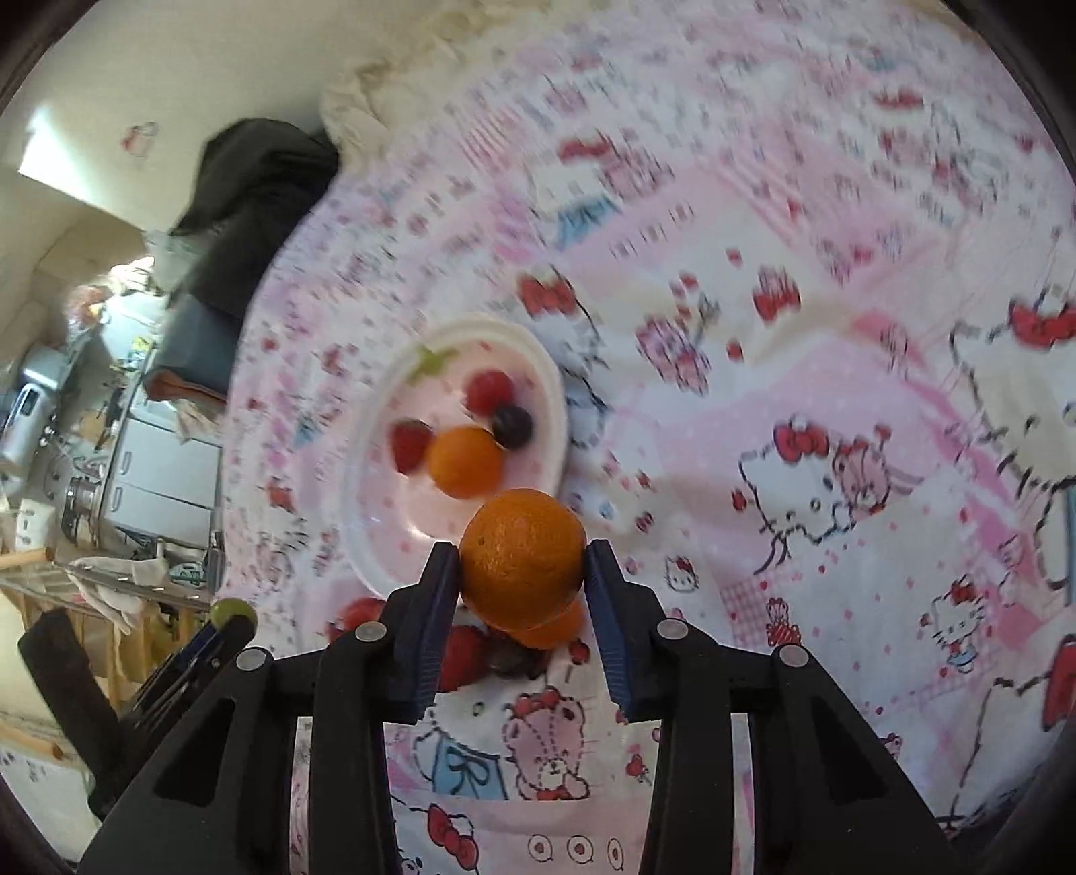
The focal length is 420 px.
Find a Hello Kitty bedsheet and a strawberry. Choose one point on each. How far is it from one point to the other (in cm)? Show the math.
Hello Kitty bedsheet: pixel (782, 238), depth ~ 16.2 cm
Strawberry: pixel (409, 435), depth ~ 28.2 cm
Offset in the image plane ~ 23.4 cm
Depth offset = 28.2 - 16.2 = 12.0 cm
Total distance = sqrt(offset in the image plane**2 + depth offset**2) = sqrt(23.4**2 + 12.0**2) = 26.3 cm
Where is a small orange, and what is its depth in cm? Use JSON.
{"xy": [562, 630], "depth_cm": 17.5}
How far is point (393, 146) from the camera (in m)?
0.692
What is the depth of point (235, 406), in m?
0.458
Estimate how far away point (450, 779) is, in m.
0.172
